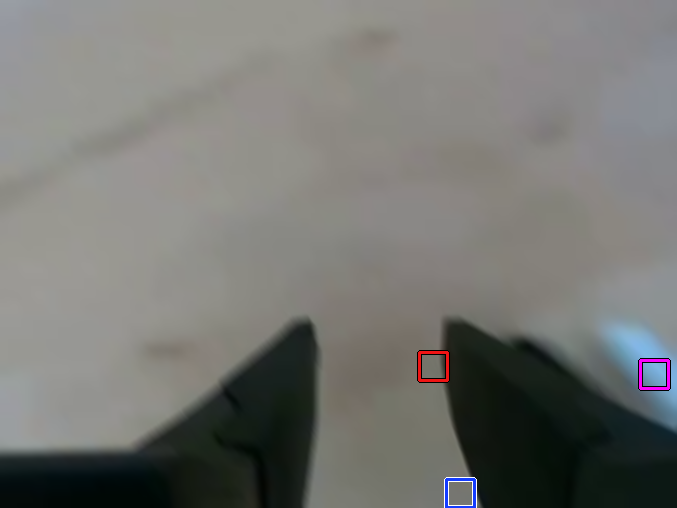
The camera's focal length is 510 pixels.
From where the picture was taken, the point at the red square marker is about 13.1 cm away.
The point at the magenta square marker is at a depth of 12.4 cm.
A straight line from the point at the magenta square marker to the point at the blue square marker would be 5.5 cm long.
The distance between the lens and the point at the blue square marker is 12.7 cm.
